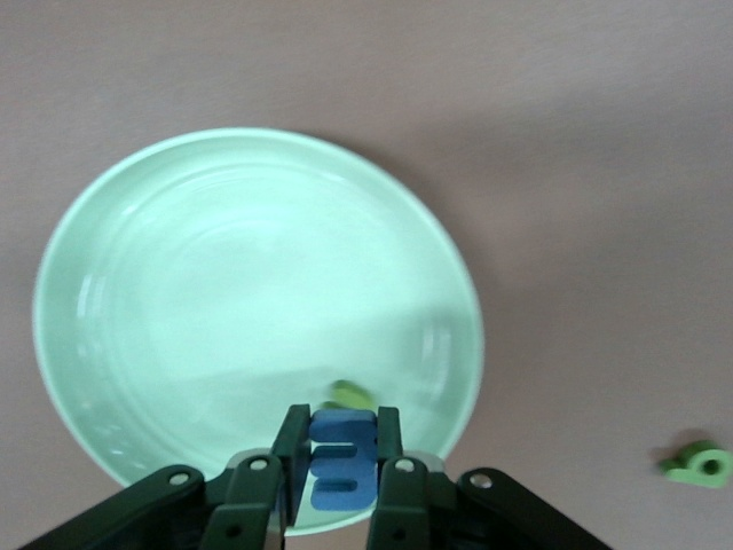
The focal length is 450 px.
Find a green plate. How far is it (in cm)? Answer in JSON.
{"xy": [237, 269], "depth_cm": 21.1}
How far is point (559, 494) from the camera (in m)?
0.254
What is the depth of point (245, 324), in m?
0.219
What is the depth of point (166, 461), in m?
0.233
